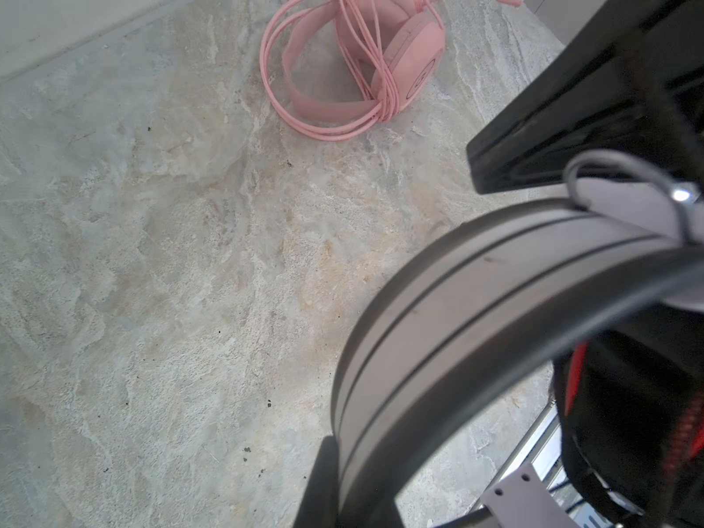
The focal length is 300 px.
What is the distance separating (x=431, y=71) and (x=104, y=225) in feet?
1.467

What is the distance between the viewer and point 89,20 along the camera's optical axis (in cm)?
40.1

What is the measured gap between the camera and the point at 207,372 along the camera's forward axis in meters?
0.313

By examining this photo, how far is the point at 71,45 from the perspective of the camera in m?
0.396

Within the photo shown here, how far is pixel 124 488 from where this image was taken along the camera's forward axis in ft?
0.893

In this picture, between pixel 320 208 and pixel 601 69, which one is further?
pixel 320 208

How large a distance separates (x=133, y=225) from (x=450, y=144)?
431mm

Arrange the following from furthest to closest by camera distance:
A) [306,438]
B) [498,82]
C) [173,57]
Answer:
[498,82] > [173,57] > [306,438]

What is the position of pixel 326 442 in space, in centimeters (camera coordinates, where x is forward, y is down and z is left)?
(7.9, 4.7, 0.7)

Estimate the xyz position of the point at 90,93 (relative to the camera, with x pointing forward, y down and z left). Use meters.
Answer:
(0.374, -0.202, 0.331)

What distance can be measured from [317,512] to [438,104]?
0.507 metres

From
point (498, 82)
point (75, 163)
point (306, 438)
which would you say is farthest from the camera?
point (498, 82)

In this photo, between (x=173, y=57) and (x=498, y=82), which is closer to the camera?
(x=173, y=57)

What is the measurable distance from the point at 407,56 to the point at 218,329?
14.43 inches

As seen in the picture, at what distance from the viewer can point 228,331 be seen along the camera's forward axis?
12.89 inches

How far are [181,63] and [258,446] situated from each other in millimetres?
467

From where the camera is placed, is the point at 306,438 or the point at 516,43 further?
the point at 516,43

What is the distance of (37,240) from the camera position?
0.318m

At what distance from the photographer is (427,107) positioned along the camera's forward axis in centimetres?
45.9

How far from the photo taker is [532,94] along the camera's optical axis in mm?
101

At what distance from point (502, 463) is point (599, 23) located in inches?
15.55

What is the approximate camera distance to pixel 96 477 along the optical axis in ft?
0.888

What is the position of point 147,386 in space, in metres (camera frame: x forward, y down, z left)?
(0.299, 0.122, 0.217)
